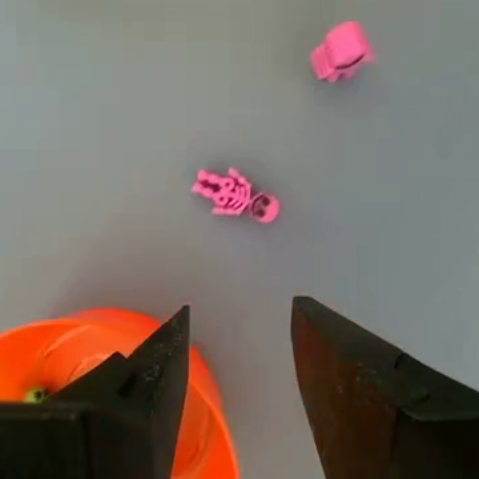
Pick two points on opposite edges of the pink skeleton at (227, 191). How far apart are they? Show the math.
True span: about 3.4 cm
Edge pixels: (193, 186), (278, 200)
Span in the image = sqrt((278 - 193)^2 + (200 - 186)^2) = 86 px
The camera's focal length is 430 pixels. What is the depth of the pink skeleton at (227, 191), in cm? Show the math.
Depth = focal length * true span / span in the image = 430 * 3.4 / 86 = 17.0 cm
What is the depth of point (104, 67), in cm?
17.9
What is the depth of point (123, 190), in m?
0.187
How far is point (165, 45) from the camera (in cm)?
17.4
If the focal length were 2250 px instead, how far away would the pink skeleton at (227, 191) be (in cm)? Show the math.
Depth = focal length * true span / span in the image = 2250 * 3.4 / 86 = 89.0 cm
